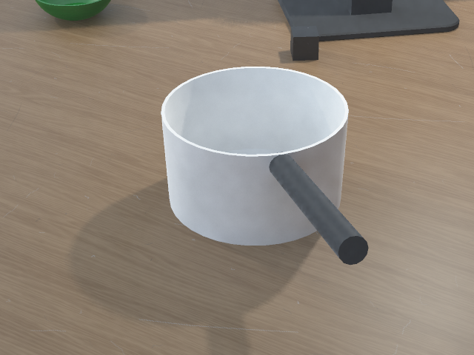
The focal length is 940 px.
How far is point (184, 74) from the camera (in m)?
1.125
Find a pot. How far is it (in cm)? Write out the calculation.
Position in the image: (252, 182)
Endpoints: (167, 178), (344, 161)
Size in pixels = sqrt((344 - 167)^2 + (178 - 161)^2) = 178 px
Real size: about 16.2 cm
Distance = focal length * real size / size in pixels = 940 * 16.2 / 178 = 85.6 cm
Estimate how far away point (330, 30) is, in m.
1.202
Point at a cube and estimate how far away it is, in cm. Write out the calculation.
Position in the image: (304, 43)
Endpoints: (304, 26), (304, 60)
Size in pixels = 60 - 26 = 34 px
Real size: about 4.3 cm
Distance = focal length * real size / size in pixels = 940 * 4.3 / 34 = 118.9 cm
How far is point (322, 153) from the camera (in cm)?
80.8
